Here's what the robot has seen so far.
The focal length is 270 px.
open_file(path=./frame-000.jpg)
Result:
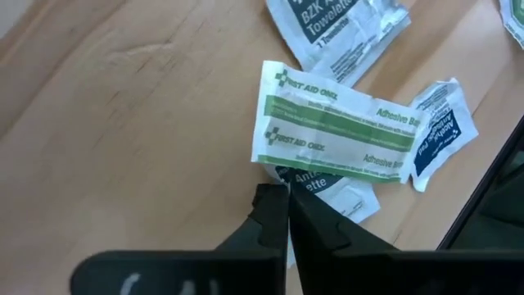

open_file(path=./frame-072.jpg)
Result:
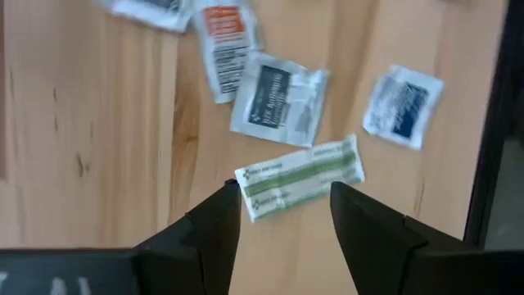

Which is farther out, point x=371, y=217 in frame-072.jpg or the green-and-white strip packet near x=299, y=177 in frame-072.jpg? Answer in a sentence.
Of point x=371, y=217 in frame-072.jpg and the green-and-white strip packet near x=299, y=177 in frame-072.jpg, the more remote from the camera is the green-and-white strip packet near x=299, y=177 in frame-072.jpg.
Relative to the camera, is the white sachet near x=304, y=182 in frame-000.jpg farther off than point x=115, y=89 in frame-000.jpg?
Yes.
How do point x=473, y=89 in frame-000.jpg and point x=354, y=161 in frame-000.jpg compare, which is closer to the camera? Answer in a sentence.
Point x=473, y=89 in frame-000.jpg and point x=354, y=161 in frame-000.jpg differ in depth, and the closer of them is point x=354, y=161 in frame-000.jpg.
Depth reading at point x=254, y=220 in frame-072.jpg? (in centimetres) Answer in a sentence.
The camera depth at point x=254, y=220 in frame-072.jpg is 17.4cm.
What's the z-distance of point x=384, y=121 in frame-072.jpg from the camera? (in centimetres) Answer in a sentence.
Point x=384, y=121 in frame-072.jpg is at a depth of 18.4cm.
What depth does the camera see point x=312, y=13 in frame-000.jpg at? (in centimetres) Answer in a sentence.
Point x=312, y=13 in frame-000.jpg appears at a camera distance of 8.8cm.
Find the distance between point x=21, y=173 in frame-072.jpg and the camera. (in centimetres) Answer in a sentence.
Point x=21, y=173 in frame-072.jpg lies at roughly 14.5cm from the camera.
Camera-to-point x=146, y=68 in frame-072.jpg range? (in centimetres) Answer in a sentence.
The camera is separated from point x=146, y=68 in frame-072.jpg by 15.1cm.
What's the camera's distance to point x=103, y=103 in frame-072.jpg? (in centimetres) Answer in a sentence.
In camera coordinates, point x=103, y=103 in frame-072.jpg has a depth of 14.9cm.
